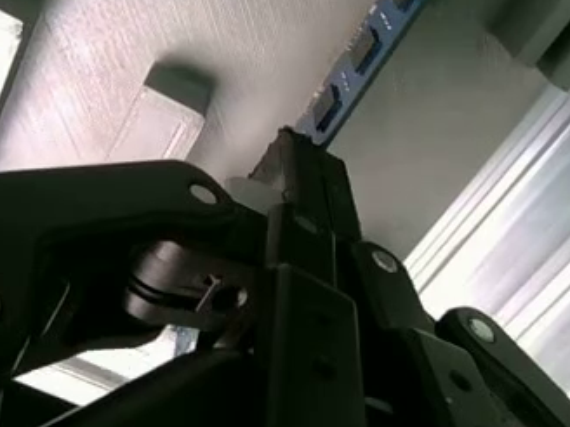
[request] how far away is the spot at column 285, row 304 from the camera in this shot
[reply] 9.4 centimetres.
[request] how far away is the spot at column 298, row 9 from the camera in this shot
[reply] 16.5 centimetres.
[request] how far away is the spot at column 46, row 226 from the camera in this shot
[reply] 8.9 centimetres.
[request] how far away is the spot at column 497, row 342 from the camera in this shot
[reply] 12.5 centimetres.
[request] how far away is the spot at column 296, row 54 from the camera in this shot
[reply] 17.1 centimetres.
